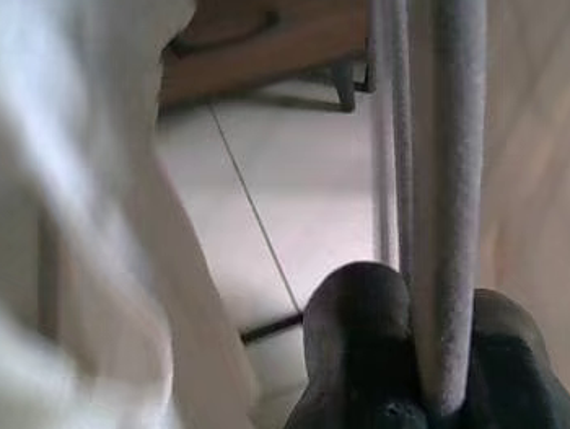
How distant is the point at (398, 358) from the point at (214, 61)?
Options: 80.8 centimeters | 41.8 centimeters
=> 80.8 centimeters
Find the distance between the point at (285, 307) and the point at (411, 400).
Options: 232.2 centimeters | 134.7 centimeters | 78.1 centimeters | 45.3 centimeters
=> 78.1 centimeters
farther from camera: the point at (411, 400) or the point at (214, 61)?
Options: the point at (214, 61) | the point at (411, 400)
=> the point at (214, 61)
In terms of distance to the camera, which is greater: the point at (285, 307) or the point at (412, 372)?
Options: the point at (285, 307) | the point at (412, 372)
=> the point at (285, 307)
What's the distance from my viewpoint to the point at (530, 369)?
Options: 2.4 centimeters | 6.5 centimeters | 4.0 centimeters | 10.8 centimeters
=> 6.5 centimeters
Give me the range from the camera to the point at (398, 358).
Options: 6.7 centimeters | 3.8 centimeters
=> 6.7 centimeters
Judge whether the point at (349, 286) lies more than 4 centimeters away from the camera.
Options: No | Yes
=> Yes
